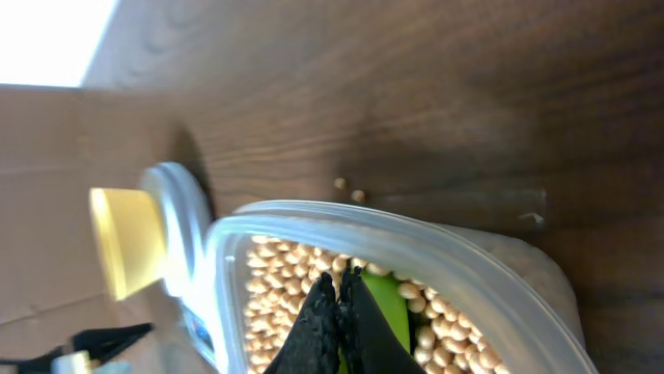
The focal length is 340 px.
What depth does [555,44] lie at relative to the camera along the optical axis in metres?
0.110

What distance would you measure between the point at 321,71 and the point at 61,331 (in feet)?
3.739

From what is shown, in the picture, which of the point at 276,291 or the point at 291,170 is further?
the point at 291,170

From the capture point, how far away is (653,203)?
0.098 metres

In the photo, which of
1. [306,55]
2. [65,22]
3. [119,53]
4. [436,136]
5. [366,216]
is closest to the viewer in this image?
[366,216]

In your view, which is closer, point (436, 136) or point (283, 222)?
point (283, 222)

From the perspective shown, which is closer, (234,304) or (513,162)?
(513,162)

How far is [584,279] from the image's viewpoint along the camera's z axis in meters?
0.113

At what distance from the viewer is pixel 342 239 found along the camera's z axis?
0.098 metres

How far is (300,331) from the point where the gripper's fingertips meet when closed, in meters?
0.025

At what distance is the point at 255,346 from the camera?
17.1 centimetres

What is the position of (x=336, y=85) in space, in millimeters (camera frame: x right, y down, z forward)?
(4, -55, 187)

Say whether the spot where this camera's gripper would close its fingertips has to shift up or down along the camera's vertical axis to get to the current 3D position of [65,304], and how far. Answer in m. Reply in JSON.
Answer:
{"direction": "down", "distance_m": 0.299}

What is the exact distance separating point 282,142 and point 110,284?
0.947ft

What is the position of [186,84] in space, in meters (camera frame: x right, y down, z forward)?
(-0.147, -0.103, 0.346)

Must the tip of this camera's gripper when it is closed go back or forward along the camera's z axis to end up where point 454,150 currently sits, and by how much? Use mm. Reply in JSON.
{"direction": "forward", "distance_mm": 47}

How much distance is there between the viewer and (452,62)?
13.7 centimetres

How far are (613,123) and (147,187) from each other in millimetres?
387

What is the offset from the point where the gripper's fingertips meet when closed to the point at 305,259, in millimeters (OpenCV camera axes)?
(-10, -3, 50)

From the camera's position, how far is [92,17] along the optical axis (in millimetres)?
565

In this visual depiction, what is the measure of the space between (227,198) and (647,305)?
11.13 inches

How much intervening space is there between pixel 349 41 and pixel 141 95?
405mm

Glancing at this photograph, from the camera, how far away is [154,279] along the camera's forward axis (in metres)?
0.348

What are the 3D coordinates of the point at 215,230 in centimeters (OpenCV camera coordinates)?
(-5.2, 2.1, 15.5)

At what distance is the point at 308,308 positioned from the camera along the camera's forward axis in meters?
0.081

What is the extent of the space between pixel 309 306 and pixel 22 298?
1.152 meters

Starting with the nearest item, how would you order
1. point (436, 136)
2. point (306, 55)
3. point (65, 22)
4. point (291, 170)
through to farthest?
1. point (436, 136)
2. point (306, 55)
3. point (291, 170)
4. point (65, 22)
